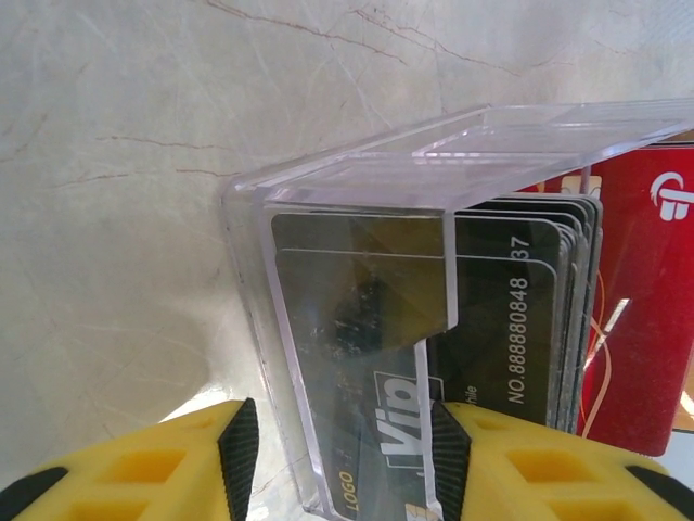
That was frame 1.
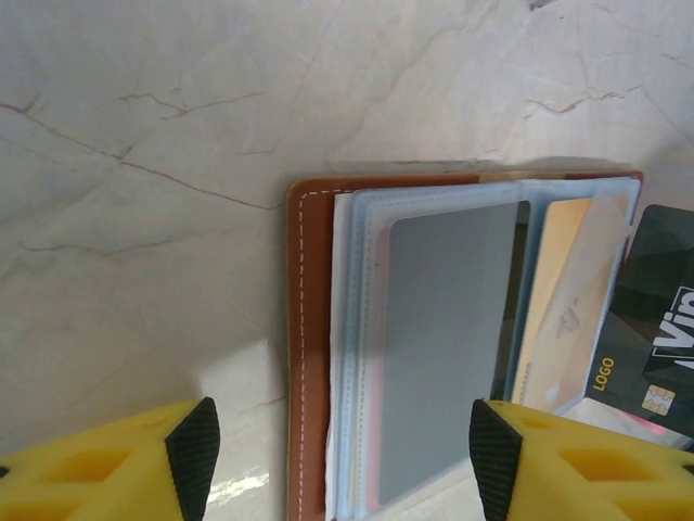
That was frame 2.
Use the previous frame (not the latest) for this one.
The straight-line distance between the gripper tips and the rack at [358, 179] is two inches.
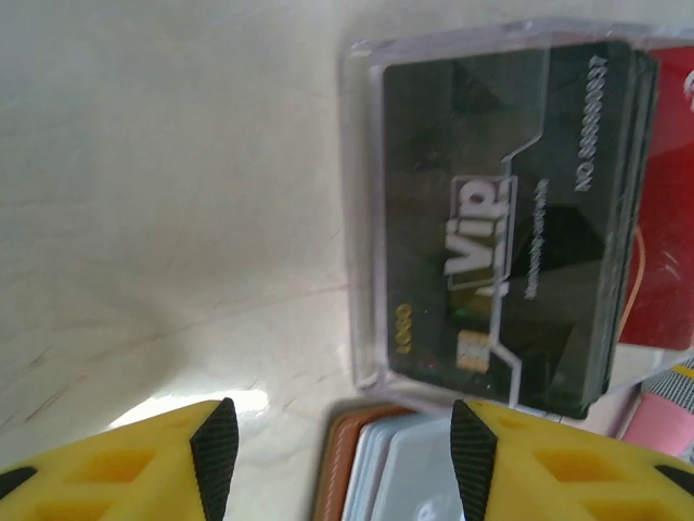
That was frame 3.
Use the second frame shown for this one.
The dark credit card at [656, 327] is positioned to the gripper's right.
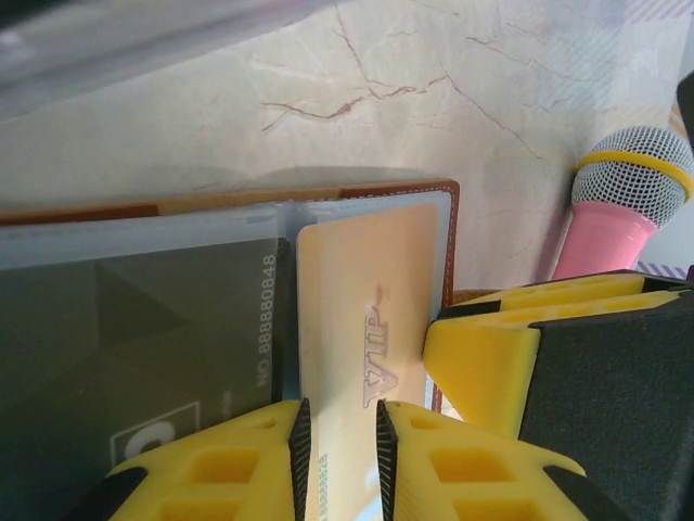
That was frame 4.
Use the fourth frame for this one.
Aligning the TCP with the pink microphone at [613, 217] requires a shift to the right.
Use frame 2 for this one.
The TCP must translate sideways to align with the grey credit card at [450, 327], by one inch to the right.
